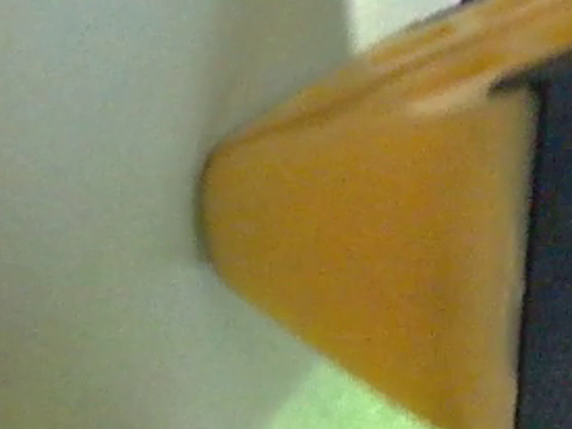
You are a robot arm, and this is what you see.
How far does the camera sit from point (419, 347)?
3.1 inches

Depth reading at point (496, 349)?
2.9 inches

Distance of point (129, 63) from the lens?
3.6 inches

how far is it point (129, 63) to point (191, 359)
1.4 inches

Does point (241, 32) sit beyond the 8 inches mark from the camera?
nope

Identify the one closer to the camera: point (98, 94) or point (282, 415).
point (98, 94)

